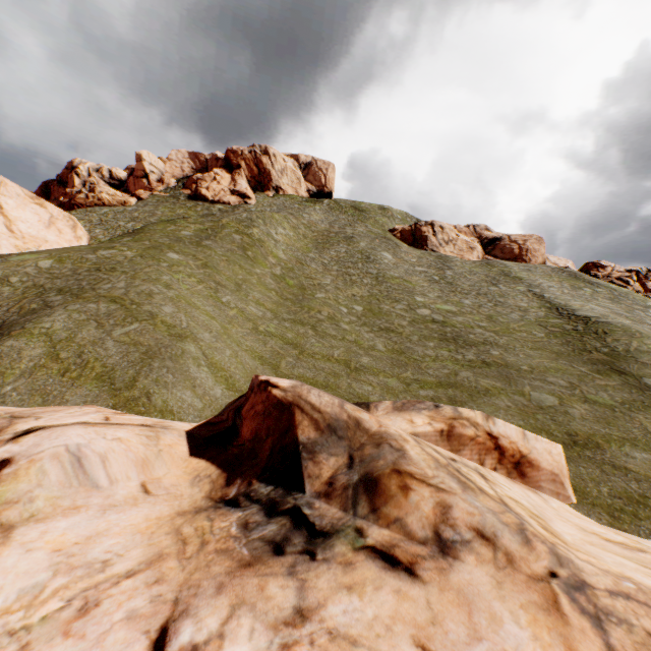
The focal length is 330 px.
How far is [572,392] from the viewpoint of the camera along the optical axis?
16344 millimetres

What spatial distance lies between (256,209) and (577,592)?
6386 cm

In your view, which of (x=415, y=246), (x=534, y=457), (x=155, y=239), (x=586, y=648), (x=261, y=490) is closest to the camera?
(x=586, y=648)

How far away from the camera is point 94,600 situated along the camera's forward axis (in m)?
4.62

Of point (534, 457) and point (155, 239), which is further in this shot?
point (155, 239)

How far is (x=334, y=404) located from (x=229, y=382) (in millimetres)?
5876

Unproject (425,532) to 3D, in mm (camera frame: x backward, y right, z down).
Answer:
(-5773, 1777, 3672)

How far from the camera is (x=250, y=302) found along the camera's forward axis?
22297 millimetres

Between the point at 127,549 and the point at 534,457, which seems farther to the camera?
the point at 534,457

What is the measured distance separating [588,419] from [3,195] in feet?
119

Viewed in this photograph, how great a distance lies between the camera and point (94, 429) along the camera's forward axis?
25.1 ft

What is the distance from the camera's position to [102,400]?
34.2 feet

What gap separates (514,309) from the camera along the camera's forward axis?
29297mm

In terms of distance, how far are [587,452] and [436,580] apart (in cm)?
1094

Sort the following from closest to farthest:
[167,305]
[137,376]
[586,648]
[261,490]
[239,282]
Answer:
[586,648]
[261,490]
[137,376]
[167,305]
[239,282]

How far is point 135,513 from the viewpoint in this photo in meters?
6.61

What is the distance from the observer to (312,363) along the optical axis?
17594mm

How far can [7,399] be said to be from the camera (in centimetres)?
967

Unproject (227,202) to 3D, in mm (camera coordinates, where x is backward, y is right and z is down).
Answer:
(-62312, -18791, -23465)

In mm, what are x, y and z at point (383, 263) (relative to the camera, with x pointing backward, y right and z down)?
(-39469, 7092, -7462)

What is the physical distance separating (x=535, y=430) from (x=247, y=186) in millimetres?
66425

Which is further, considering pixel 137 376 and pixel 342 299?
pixel 342 299

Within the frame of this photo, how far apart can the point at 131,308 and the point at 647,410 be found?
23.6 m
